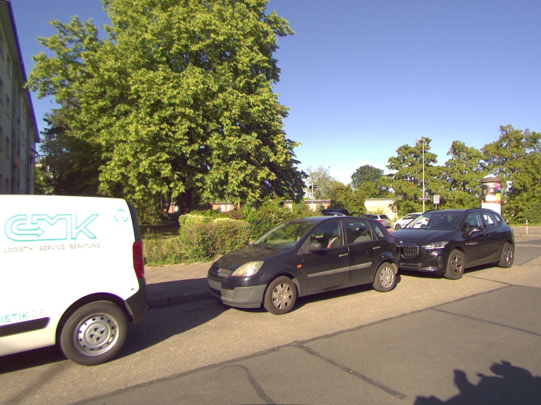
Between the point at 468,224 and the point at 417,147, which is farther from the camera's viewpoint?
the point at 417,147

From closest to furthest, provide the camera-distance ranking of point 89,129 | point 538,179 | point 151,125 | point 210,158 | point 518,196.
1. point 151,125
2. point 210,158
3. point 89,129
4. point 518,196
5. point 538,179

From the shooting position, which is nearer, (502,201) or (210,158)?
(210,158)

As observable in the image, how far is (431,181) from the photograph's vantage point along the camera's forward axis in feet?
112

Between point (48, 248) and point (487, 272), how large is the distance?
8.21 metres

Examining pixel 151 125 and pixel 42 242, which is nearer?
pixel 42 242

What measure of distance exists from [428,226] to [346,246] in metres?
3.00

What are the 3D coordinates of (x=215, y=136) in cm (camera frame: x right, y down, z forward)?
(-236, -273, 1427)

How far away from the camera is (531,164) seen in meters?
33.2

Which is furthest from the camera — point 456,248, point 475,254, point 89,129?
point 89,129

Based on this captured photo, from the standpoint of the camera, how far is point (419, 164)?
124ft

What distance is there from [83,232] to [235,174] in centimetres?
1159

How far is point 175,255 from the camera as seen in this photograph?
8974mm

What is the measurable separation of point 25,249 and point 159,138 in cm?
1155

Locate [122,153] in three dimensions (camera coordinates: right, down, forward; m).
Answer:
(-5.64, -1.81, 12.74)

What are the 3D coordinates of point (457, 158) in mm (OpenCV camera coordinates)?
(20029, -4537, 35475)

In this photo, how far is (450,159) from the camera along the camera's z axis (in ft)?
119

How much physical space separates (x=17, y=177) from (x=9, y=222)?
32536 millimetres

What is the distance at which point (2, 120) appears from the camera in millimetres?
20855

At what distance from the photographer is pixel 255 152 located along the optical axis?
16.5 m

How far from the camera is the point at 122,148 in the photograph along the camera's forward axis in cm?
1312

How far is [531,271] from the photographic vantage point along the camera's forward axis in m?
7.45

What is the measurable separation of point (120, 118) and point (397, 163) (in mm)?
31870
